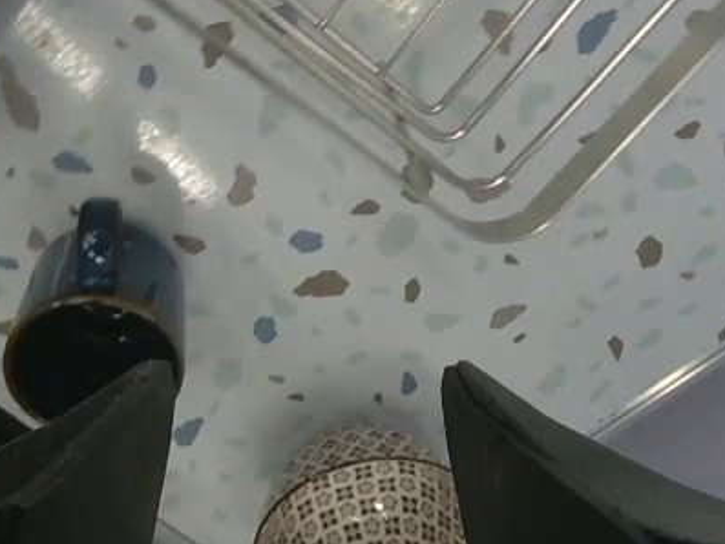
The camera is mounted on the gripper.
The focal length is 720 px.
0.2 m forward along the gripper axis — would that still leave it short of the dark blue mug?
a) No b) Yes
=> a) No
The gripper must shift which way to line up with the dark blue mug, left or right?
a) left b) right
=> a) left
